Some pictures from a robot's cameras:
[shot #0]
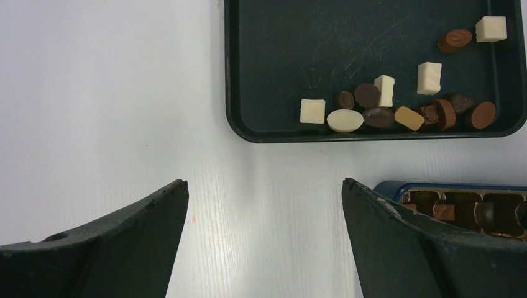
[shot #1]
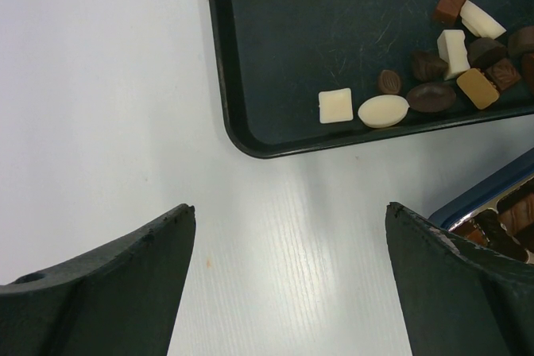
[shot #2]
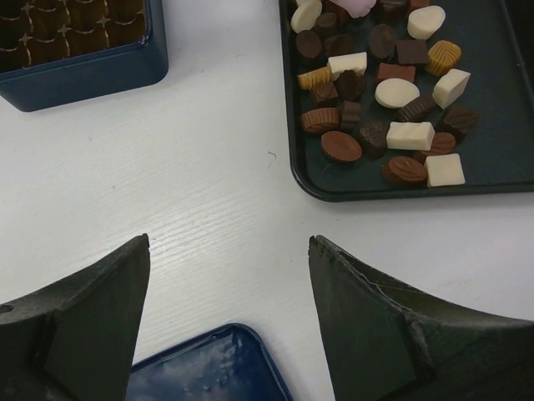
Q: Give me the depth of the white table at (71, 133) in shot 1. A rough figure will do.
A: ~14 in.
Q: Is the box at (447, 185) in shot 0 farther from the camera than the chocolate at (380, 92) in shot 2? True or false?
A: False.
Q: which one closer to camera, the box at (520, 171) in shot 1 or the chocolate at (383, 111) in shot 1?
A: The box.
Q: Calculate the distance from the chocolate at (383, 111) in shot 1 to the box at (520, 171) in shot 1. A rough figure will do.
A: ~4 in.
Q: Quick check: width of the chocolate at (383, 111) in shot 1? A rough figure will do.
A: ~1 in.
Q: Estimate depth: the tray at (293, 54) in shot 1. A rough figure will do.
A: ~12 in.
